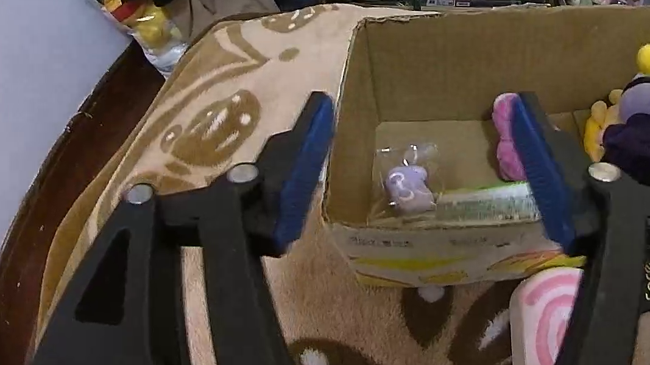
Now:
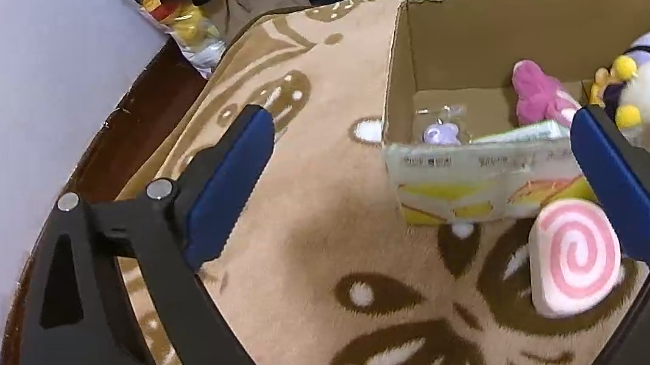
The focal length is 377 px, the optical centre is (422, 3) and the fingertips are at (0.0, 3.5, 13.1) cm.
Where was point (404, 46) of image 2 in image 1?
[361, 74]
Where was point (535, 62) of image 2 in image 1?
[519, 92]
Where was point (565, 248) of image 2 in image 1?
[555, 326]
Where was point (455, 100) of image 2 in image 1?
[425, 136]
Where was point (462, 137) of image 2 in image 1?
[431, 185]
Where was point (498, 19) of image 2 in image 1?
[475, 41]
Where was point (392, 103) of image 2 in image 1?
[341, 147]
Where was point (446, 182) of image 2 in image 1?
[409, 257]
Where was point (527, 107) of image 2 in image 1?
[510, 151]
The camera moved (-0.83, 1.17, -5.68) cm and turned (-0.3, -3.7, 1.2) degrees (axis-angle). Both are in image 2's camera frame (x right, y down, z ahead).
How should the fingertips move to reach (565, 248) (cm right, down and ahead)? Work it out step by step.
Match in image 1: (555, 326)
Lens distortion: too large to triangulate
Estimated depth ≈ 17.9 cm
Right of the camera ≈ 8.6 cm
Down from the camera ≈ 14.8 cm
From the fingertips = (right, down, depth) − fingertips = (8.6, 14.8, 17.9) − (0.0, 3.5, 13.1) = (8.6, 11.3, 4.8) cm
Would the fingertips close on that exact spot? no
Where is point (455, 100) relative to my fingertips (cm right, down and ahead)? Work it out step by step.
Match in image 1: (425, 136)
Lens distortion: too large to triangulate
Estimated depth ≈ 33.9 cm
Right of the camera ≈ 3.1 cm
Down from the camera ≈ 9.0 cm
From the fingertips = (right, down, depth) − fingertips = (3.1, 9.0, 33.9) − (0.0, 3.5, 13.1) = (3.1, 5.5, 20.8) cm
Would the fingertips close on that exact spot? no
